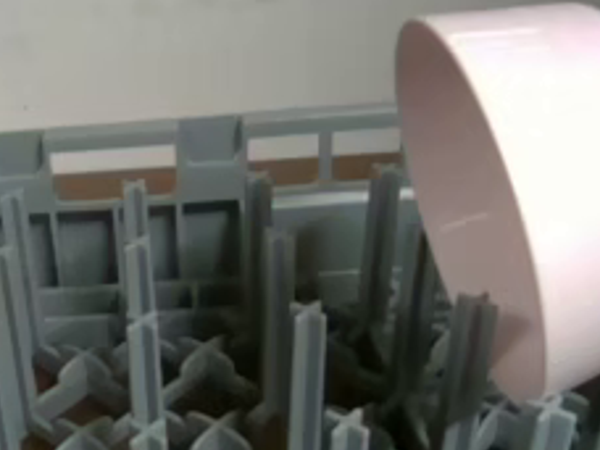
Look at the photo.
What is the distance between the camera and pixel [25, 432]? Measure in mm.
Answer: 342 mm
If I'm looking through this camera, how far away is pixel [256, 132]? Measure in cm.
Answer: 43.3 cm
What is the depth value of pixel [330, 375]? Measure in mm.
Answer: 396 mm
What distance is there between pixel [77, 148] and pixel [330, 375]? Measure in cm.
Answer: 16.2 cm
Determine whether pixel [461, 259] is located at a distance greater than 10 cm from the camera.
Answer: yes
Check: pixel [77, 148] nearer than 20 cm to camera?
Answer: no
